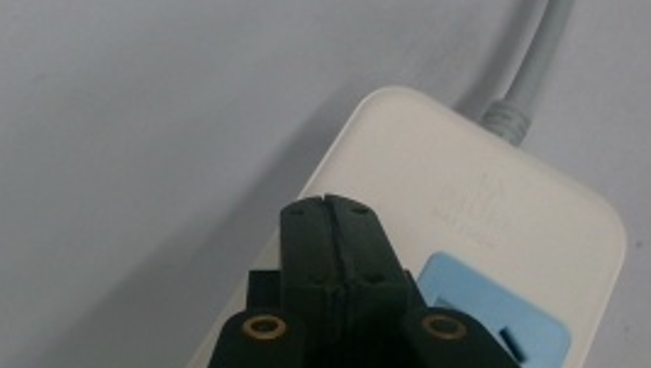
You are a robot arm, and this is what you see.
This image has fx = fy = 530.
Q: Can you tell how far the point at (588,230) is from the camera?
(A) 18.9cm
(B) 28.1cm
(C) 41.7cm
(D) 12.7cm
A: D
Q: From the camera's point of view, is the point at (408,74) or the point at (274,344) farther away?
(A) the point at (408,74)
(B) the point at (274,344)
A: A
Q: From where this photo was taken, how far away is the point at (457,286)?
(A) 6.7cm
(B) 11.6cm
A: B
Q: Distance of the point at (393,288) from the lens?
(A) 7.7cm
(B) 5.0cm
A: A
Q: Compare the depth of the point at (384,249) and the point at (76,286). Which is farther?
(A) the point at (76,286)
(B) the point at (384,249)
A: A
Q: how far is the point at (393,288) from the point at (588,230) in real life
(A) 7.1cm
(B) 3.3cm
A: A
Q: I want to know how far the point at (274,344) is from the point at (76,286).
(A) 8.7cm
(B) 2.0cm
(C) 4.2cm
A: A
